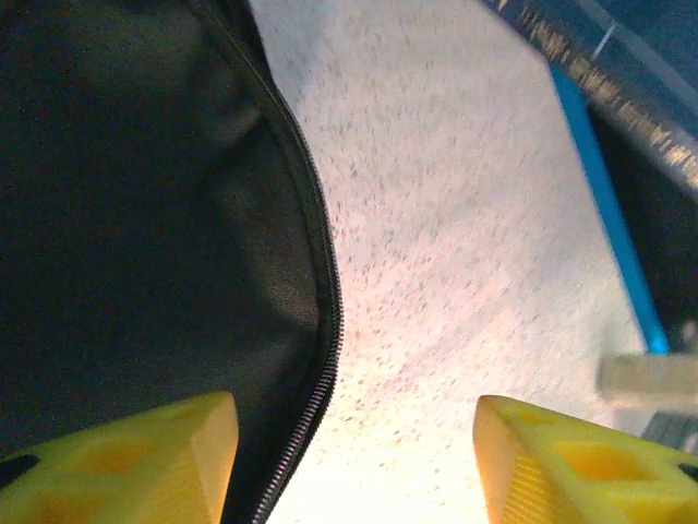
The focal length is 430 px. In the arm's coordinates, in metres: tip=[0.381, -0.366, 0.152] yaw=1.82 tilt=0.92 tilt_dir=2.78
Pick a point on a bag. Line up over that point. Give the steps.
Bag: at (168, 264)
Going straight down, the gripper lands at: (236, 397)
Gap right in the picture ≈ -0.026 m
Gap up in the picture ≈ 0.046 m
Picture right, in the arm's axes = (cos(yaw), sin(yaw)) = (cos(1.82), sin(1.82)) = (-0.247, 0.969)
Picture up, in the arm's axes = (-sin(yaw), cos(yaw)) = (-0.969, -0.247)
Move = gap right × picture right + gap up × picture up = -0.026 × (-0.247, 0.969) + 0.046 × (-0.969, -0.247) = (-0.038, -0.037) m
Goal = tip + move = (0.381, -0.366) + (-0.038, -0.037) = (0.343, -0.403) m
Length of the move = √((-0.038)² + (-0.037)²) = 0.053 m
Lined up already (within 0.02 m)? 0.053 ≥ 0.02, so no
